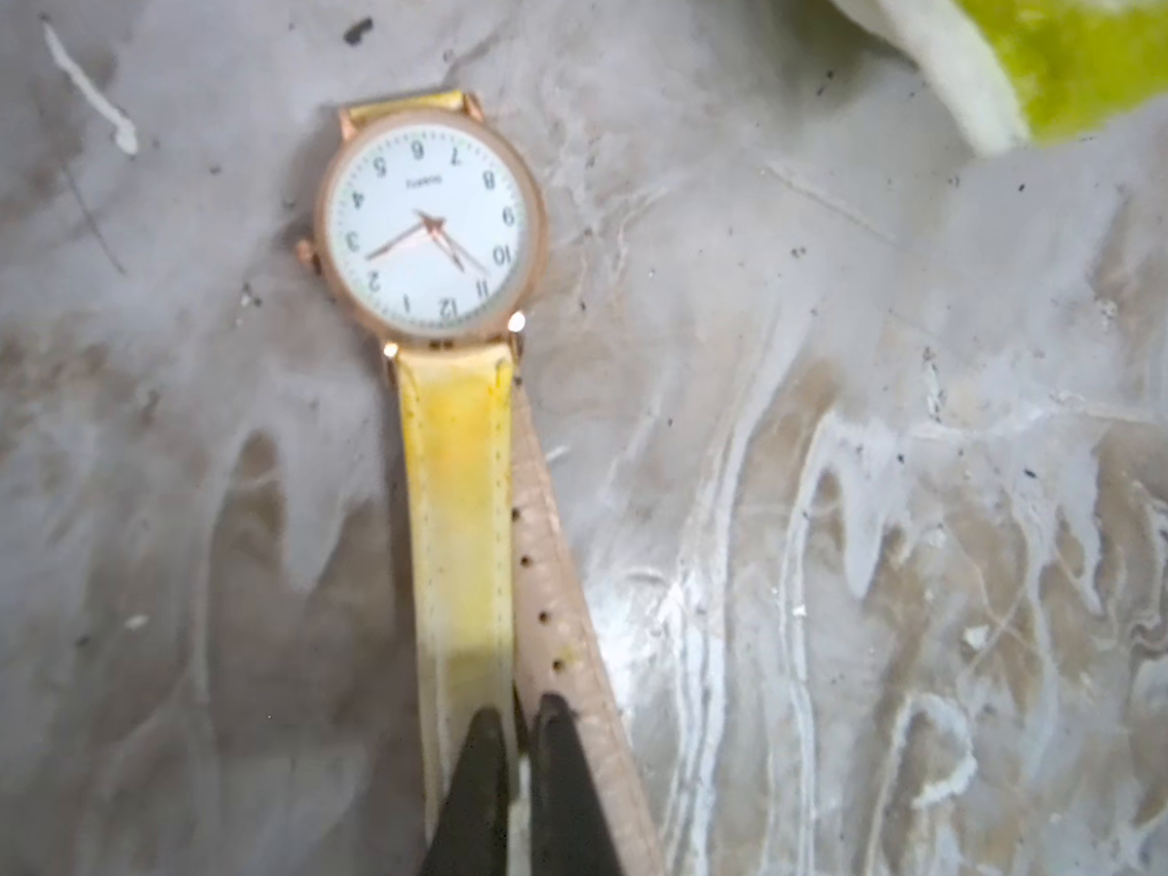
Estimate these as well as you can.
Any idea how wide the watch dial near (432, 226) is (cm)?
It measures about 2.7 cm.
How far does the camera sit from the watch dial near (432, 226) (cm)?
I'd estimate 9.3 cm.
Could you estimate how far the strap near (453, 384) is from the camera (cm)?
Roughly 9.4 cm from the viewpoint.
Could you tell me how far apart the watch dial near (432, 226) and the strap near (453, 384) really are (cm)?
Somewhere around 2.0 cm.
